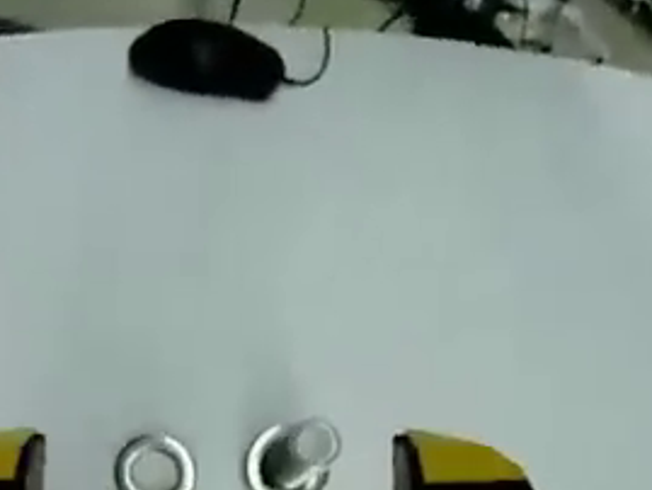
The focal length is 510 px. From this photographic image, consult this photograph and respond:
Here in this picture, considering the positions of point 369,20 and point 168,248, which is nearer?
point 168,248

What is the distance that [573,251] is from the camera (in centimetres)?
34.1

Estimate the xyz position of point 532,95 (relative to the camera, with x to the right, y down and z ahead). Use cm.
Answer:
(19.8, -13.1, 43.8)

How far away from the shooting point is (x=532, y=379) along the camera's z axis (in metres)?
0.277

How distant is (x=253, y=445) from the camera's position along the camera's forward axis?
22.3cm

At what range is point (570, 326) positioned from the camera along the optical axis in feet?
0.998

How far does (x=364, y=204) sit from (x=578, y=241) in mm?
168

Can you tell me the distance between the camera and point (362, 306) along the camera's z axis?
278mm

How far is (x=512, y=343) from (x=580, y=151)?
0.710ft

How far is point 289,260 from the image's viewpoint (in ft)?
0.931

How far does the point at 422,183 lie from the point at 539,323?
0.120 meters

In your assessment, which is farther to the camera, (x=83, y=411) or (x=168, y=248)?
(x=168, y=248)

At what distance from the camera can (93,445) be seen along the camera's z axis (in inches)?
8.01

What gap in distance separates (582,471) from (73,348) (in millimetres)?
288

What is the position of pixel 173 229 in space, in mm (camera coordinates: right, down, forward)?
(-85, -9, 277)

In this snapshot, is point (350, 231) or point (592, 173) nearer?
point (350, 231)

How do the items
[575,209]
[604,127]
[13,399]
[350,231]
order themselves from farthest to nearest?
[604,127], [575,209], [350,231], [13,399]

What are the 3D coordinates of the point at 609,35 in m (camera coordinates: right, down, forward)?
(1.698, -1.114, 2.440)

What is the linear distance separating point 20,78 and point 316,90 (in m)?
0.224

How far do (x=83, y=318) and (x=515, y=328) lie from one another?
0.243 m

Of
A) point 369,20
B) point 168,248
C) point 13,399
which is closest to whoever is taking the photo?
point 13,399

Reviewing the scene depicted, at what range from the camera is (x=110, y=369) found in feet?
0.740

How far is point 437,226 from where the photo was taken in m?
0.322
